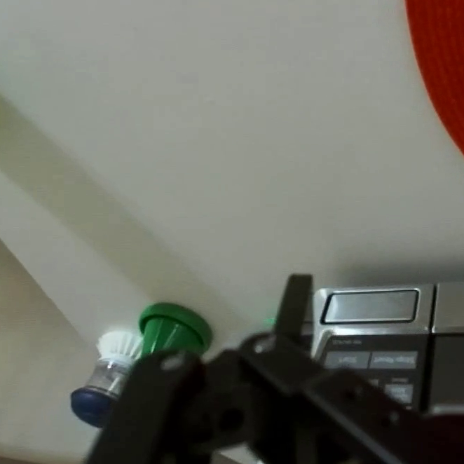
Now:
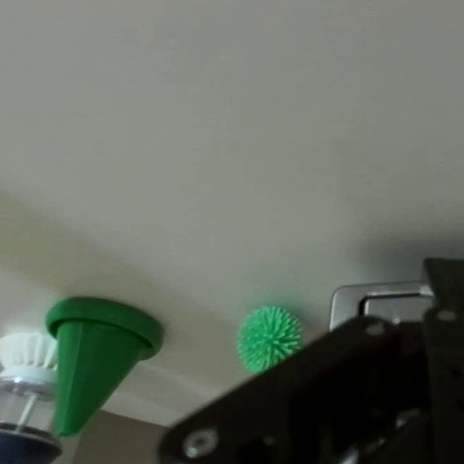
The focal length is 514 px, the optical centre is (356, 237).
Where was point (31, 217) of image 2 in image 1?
[151, 240]
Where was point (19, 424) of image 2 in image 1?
[109, 390]
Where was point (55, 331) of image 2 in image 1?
[144, 325]
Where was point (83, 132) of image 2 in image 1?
[192, 189]
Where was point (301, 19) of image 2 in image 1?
[301, 139]
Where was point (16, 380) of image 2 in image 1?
[110, 362]
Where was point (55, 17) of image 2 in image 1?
[193, 133]
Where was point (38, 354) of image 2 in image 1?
[127, 347]
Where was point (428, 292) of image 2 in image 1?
on the gripper
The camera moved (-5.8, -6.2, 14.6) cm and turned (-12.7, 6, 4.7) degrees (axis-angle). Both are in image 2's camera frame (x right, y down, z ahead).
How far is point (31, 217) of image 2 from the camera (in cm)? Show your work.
In image 1: (151, 240)
Lens distortion: small
With the camera's turn undone = (151, 240) rotated by (12.7, -6, -4.7) degrees = (77, 142)
Disparity in y = 142 - 217 = -75 px
Pixels from centre = 142 - 237 = -95 px
Depth = (focal length * move down - pixels from centre * move ahead) / disparity = (514 * (-6.2) - (-95) * 14.6) / (-75) = (-3186.8 - (-1387)) / (-75) = -1799.8 / (-75) = 24.0 cm
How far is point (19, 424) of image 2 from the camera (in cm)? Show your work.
In image 1: (109, 390)
Lens distortion: small
With the camera's turn undone = (109, 390) rotated by (12.7, -6, -4.7) degrees = (61, 299)
Disparity in y = 299 - 424 = -125 px
Pixels from centre = 299 - 237 = 62 px
Depth = (focal length * move down - pixels from centre * move ahead) / disparity = (514 * (-6.2) - 62 * 14.6) / (-125) = (-3186.8 - 905.2) / (-125) = -4092 / (-125) = 32.7 cm
